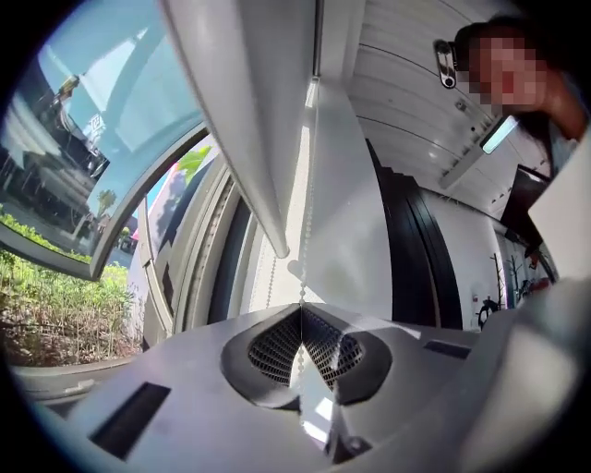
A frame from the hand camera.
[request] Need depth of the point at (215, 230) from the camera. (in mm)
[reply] 172
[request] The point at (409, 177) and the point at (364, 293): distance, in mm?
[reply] 683
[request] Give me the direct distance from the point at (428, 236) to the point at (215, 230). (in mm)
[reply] 675
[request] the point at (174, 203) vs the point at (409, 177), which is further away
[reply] point at (409, 177)
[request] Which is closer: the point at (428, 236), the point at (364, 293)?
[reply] point at (364, 293)
